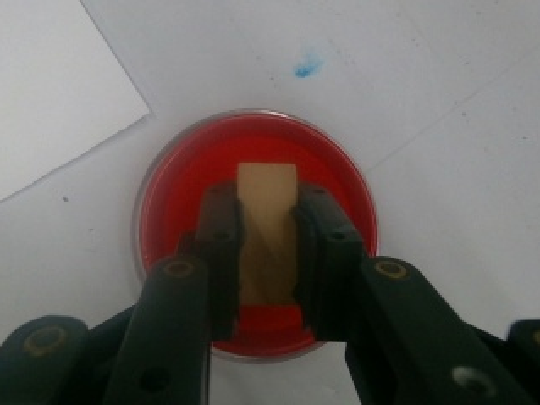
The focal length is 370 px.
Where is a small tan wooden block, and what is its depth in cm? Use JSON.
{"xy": [266, 180], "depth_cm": 9.3}
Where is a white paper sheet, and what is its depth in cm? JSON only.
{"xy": [5, 92], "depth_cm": 12.4}
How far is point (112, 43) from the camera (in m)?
0.132
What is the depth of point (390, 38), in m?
0.150
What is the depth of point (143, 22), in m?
0.135
